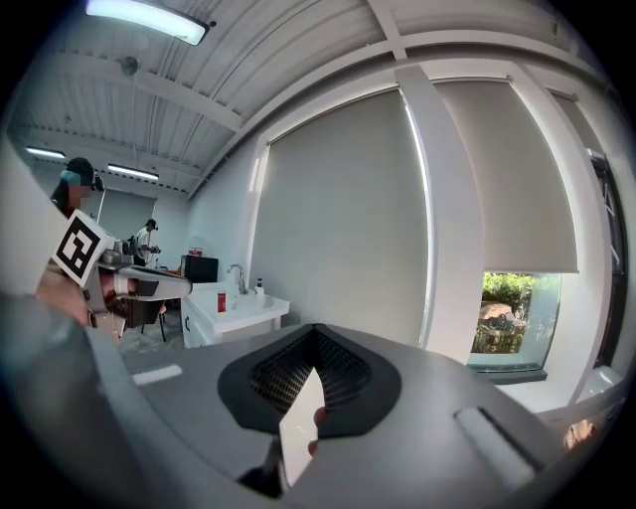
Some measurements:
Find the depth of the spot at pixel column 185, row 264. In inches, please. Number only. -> 57.1
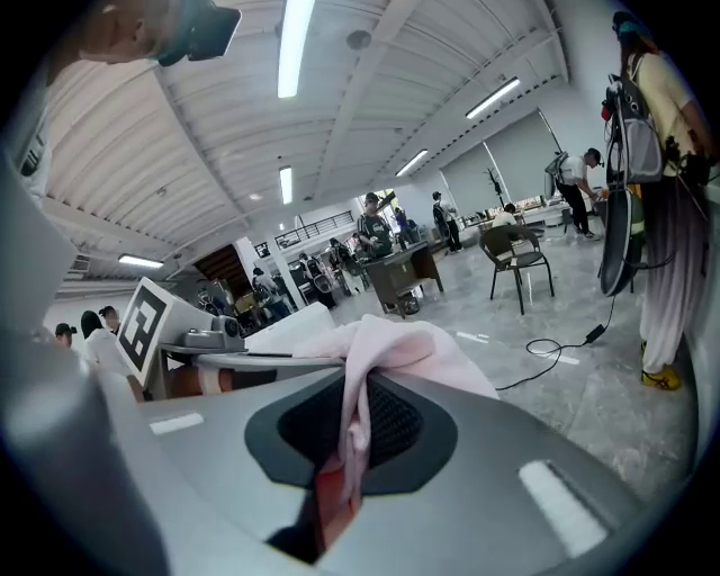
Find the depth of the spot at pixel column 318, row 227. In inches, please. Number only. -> 181.2
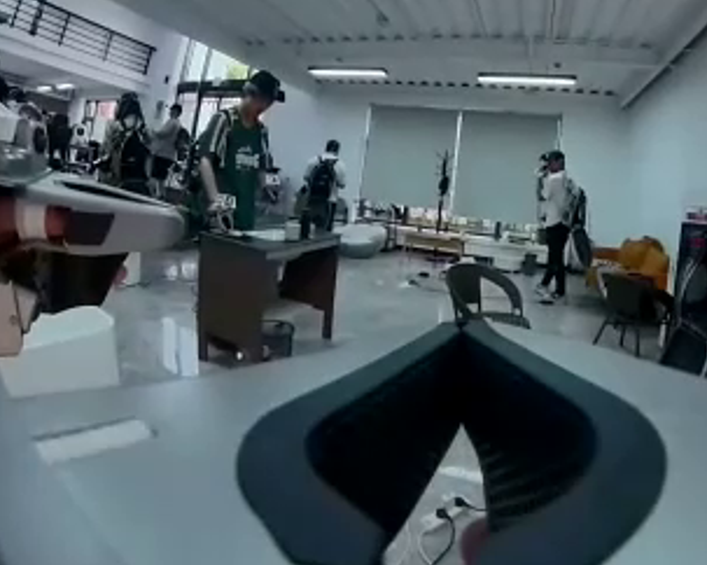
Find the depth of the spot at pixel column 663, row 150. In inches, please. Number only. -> 108.5
